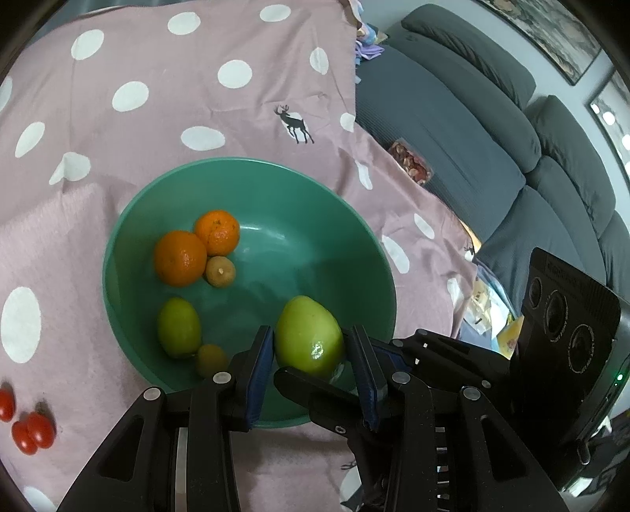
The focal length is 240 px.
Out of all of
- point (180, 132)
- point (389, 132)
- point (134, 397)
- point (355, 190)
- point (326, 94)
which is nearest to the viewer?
point (134, 397)

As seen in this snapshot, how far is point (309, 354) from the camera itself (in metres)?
0.105

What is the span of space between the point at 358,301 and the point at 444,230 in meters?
0.452

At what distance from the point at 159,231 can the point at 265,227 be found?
0.357 ft

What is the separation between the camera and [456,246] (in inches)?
20.86

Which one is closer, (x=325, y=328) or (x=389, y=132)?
(x=325, y=328)

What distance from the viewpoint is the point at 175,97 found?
0.289 meters

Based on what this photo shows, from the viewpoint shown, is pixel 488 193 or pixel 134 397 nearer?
pixel 134 397

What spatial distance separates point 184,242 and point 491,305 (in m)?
0.544

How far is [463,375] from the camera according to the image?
10.6cm

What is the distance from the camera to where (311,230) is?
243 millimetres

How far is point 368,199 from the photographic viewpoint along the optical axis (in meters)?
0.428

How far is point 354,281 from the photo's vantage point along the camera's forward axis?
0.224 metres

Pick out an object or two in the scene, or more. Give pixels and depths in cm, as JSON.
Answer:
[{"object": "snack packet", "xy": [410, 162], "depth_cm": 50.6}, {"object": "smaller green fruit", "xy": [179, 333], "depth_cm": 14.2}, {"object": "grey sofa", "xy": [453, 130], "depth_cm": 52.1}, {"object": "teal bowl", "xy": [252, 162], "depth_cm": 19.5}, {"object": "large green fruit", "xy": [309, 335], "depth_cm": 10.8}, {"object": "small brown fruit", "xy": [221, 272], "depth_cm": 18.9}]

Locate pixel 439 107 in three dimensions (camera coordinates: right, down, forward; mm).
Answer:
(370, -473, 518)

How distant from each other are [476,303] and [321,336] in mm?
449

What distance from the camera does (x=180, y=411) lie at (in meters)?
0.063

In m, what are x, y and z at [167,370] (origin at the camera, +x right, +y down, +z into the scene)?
(-0.096, 0.068, 0.130)
